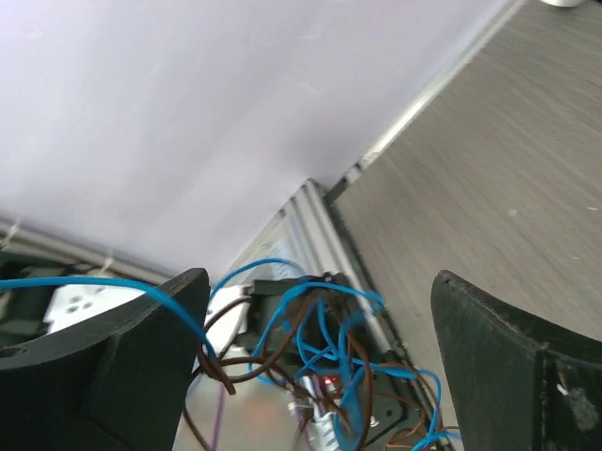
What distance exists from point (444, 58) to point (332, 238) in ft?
1.04

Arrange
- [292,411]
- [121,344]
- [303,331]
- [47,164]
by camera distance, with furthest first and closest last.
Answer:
[47,164] > [292,411] > [303,331] > [121,344]

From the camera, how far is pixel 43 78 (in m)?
0.51

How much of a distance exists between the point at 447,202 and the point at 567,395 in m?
0.41

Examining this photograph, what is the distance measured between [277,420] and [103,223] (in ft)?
1.31

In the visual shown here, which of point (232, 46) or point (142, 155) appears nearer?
point (232, 46)

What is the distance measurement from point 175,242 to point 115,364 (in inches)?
25.78

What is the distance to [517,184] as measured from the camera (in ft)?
1.29

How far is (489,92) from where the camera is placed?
469 millimetres

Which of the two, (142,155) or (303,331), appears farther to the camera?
(142,155)

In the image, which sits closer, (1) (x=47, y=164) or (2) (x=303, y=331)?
(2) (x=303, y=331)

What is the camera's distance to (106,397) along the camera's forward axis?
0.274ft

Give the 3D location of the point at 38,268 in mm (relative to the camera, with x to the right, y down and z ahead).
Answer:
(-268, 44, 435)

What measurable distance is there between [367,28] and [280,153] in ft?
0.72

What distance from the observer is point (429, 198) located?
47.6cm

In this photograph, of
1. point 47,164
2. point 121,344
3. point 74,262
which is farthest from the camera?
point 74,262

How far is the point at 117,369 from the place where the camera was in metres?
0.09

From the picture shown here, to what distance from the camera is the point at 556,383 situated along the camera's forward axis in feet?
0.22

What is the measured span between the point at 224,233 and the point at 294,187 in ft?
0.48

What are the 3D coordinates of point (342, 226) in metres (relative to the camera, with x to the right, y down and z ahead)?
(0.061, 0.001, 0.589)

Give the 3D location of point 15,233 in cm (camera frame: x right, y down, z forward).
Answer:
(-40.9, 1.1, 61.2)

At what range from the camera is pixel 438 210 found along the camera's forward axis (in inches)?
18.07

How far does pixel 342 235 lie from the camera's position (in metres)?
0.58
